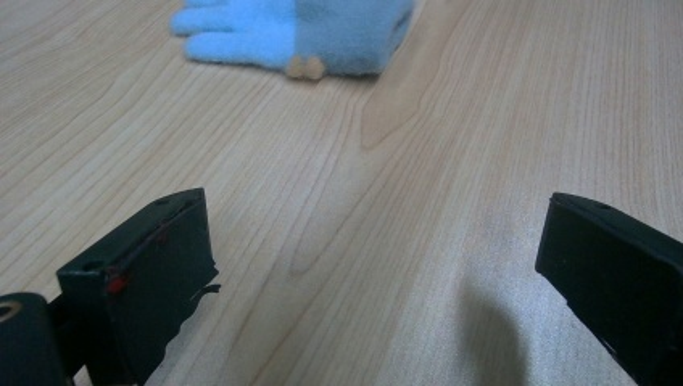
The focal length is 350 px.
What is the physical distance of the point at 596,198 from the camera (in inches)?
5.03

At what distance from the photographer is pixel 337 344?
10.1 cm

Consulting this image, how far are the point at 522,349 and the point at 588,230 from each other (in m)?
0.045

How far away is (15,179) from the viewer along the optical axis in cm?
13.8

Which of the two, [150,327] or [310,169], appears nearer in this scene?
[150,327]

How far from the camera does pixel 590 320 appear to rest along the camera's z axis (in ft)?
0.245

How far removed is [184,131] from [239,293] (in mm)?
80

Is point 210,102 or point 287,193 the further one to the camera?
point 210,102

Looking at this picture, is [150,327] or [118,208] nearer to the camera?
[150,327]

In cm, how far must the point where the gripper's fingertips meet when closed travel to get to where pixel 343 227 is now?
1.4

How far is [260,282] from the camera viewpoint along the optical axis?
0.368ft

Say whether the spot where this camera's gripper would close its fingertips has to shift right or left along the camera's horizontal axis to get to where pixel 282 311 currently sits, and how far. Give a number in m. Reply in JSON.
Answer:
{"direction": "left", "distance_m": 0.028}

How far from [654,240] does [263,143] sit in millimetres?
125

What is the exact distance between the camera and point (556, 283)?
0.084 meters

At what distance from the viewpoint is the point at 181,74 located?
17.3 cm

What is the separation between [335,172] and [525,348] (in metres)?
0.085

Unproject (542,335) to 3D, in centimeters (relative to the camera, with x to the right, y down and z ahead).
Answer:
(5.9, 4.2, 10.2)

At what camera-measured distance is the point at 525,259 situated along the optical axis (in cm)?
11.5

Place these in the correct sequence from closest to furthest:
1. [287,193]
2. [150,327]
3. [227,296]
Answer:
[150,327] < [227,296] < [287,193]

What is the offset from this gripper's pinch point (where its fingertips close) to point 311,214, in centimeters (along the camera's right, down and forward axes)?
(-2.0, 0.0, 1.2)

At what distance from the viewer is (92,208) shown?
0.129 metres

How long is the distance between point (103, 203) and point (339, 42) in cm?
11.8

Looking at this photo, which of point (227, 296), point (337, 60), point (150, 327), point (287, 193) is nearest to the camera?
point (150, 327)

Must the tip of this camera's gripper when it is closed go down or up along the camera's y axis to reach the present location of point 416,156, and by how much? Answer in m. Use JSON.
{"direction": "up", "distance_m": 0.022}

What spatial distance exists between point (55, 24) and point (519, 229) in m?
0.266

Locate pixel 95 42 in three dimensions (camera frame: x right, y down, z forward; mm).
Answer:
(-135, -83, 191)

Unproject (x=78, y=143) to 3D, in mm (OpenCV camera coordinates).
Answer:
(-112, -21, 148)
